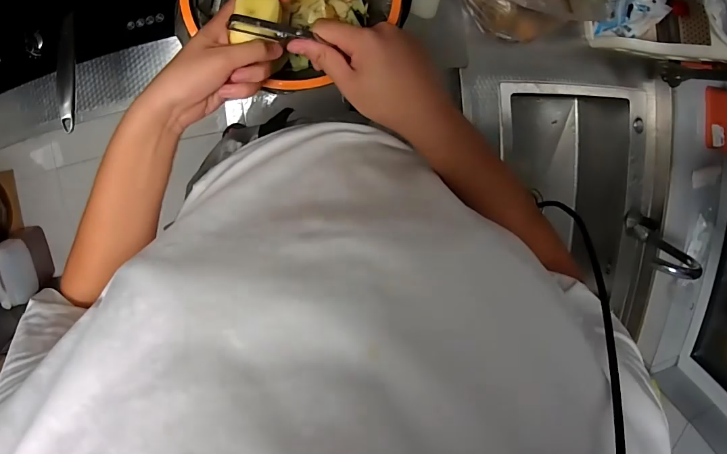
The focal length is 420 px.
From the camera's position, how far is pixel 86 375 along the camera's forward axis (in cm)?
18.8

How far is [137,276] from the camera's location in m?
0.237

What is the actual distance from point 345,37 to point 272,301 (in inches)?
9.24

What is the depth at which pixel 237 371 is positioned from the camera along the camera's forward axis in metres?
0.203

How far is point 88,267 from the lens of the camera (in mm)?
327

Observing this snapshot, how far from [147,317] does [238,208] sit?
4.59 inches

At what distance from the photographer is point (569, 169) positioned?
1041mm

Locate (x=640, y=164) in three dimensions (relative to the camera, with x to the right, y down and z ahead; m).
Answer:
(0.693, -0.164, 0.858)

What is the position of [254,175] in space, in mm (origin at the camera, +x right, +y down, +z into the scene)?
(-91, -44, 343)

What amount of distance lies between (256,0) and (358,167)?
0.184 m

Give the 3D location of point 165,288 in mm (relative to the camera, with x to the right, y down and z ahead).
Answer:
(-121, 37, 233)

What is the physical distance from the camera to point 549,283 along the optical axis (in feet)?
0.870

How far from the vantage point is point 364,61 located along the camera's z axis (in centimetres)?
34.0

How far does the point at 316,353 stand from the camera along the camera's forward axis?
21.7 cm

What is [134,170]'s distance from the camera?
32.5 centimetres
